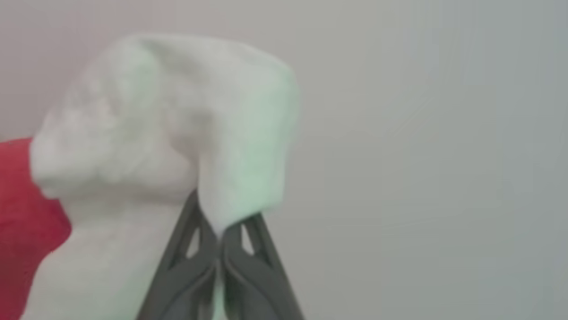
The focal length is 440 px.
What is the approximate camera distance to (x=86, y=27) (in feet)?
0.895

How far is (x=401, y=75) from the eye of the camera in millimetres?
274

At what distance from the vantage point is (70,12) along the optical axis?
0.271 m

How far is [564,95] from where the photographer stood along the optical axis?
0.897ft

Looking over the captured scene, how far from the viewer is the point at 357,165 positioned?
1.062ft

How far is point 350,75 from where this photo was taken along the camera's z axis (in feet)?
0.909

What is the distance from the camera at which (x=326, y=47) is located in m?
0.268

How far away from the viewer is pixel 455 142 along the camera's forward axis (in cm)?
29.7

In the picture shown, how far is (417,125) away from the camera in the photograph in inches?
11.43
